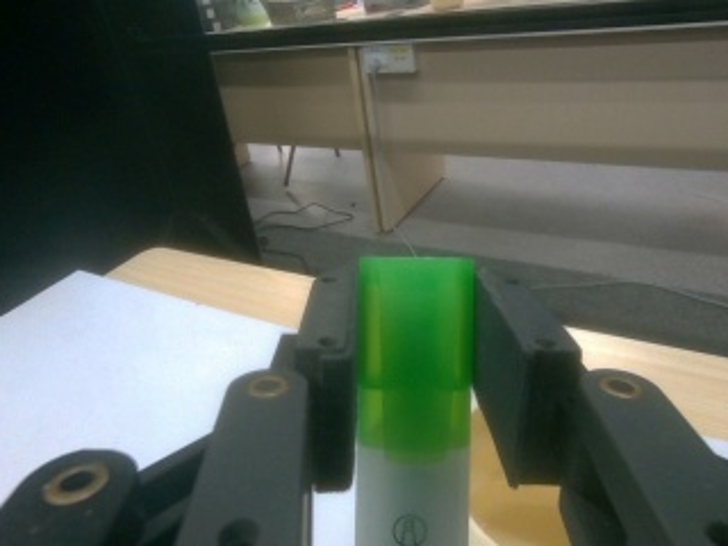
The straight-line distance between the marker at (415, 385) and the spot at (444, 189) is 80.0in.
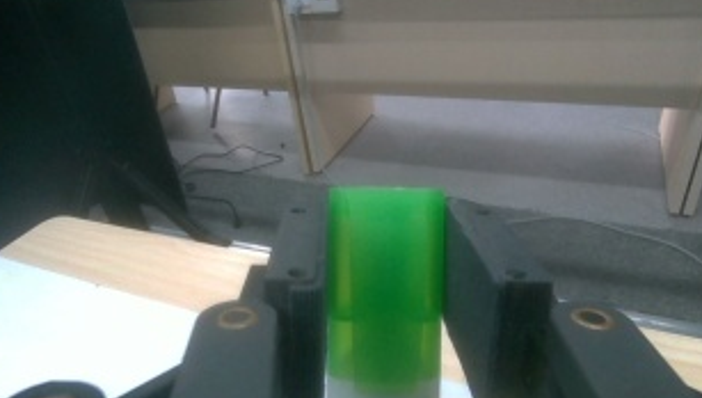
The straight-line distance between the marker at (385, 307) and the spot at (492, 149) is 71.4in.
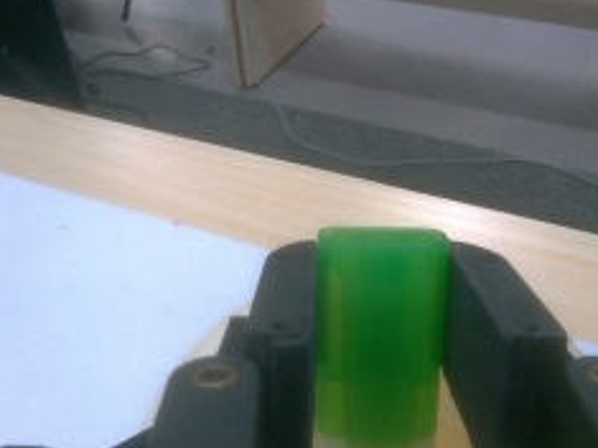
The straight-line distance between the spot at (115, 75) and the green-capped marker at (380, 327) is 74.0in.
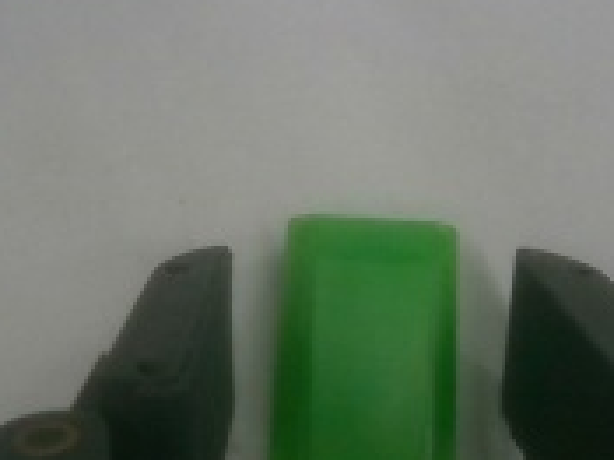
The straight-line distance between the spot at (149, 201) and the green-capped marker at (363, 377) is 1.8in.
